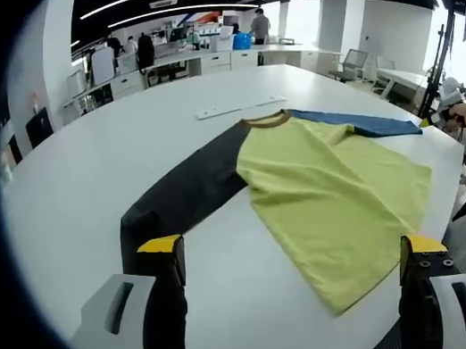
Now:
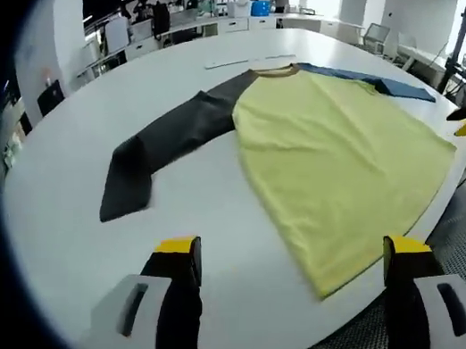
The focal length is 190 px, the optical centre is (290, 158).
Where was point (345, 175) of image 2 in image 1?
[348, 228]
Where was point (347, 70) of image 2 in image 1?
[335, 112]
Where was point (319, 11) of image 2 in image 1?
[298, 39]
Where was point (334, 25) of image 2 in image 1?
[314, 54]
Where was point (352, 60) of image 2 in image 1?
[337, 100]
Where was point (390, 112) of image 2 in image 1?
[380, 155]
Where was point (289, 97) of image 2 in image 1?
[287, 153]
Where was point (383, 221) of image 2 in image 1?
[384, 263]
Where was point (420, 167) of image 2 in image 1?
[412, 207]
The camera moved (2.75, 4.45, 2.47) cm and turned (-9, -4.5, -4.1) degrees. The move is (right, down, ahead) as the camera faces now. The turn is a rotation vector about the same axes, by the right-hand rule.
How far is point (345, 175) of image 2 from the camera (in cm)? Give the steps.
In image 1: (348, 228)
Lens distortion: too large to triangulate
Estimated depth ~ 21.8 cm
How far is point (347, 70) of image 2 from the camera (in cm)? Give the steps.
In image 1: (335, 112)
Lens distortion: too large to triangulate
Estimated depth ~ 50.1 cm
